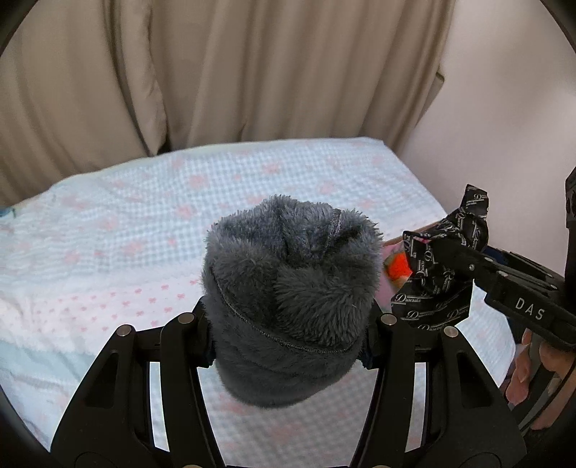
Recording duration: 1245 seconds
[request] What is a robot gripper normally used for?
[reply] It is used for grasping and moving objects.
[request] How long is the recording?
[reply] 1245 seconds
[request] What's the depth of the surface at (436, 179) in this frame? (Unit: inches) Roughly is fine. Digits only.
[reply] 33
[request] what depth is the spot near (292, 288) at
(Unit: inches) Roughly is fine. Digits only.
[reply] 3
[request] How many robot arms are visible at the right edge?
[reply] One
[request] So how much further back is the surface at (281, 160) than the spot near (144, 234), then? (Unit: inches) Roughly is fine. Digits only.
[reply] 8
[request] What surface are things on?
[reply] They are on a broad, flat white surface.
